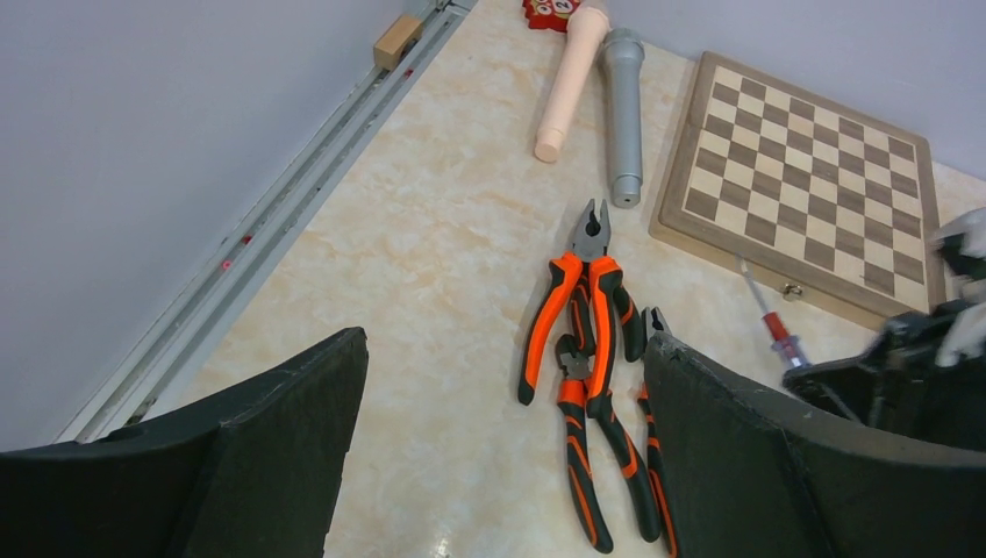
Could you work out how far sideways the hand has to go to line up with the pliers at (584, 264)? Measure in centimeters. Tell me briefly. For the pliers at (584, 264): 6.9 centimeters to the right.
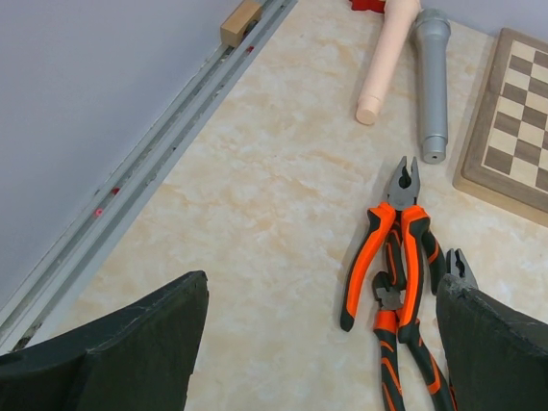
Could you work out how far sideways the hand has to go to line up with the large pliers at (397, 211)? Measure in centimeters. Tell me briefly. For the large pliers at (397, 211): 7.8 centimeters to the right.
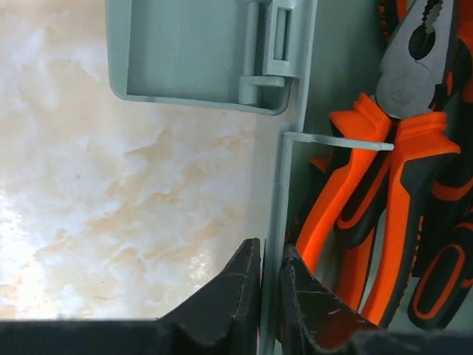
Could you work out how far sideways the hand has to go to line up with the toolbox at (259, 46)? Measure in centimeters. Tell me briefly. For the toolbox: 0.3 centimeters to the left.
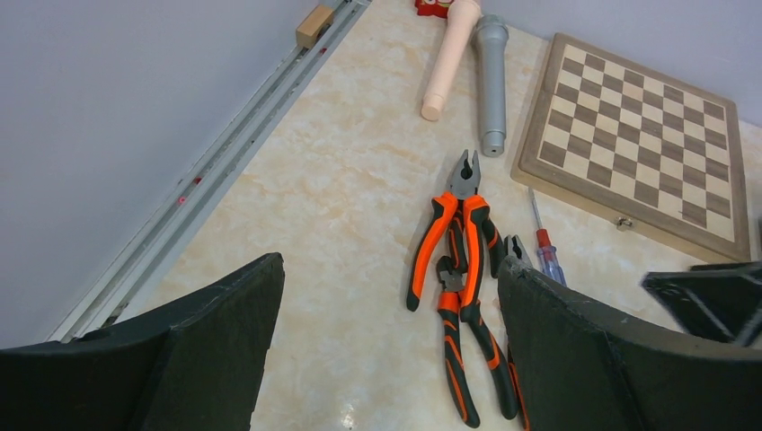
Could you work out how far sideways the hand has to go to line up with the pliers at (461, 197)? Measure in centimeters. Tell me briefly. For the pliers at (461, 197): 7.9 centimeters to the right.
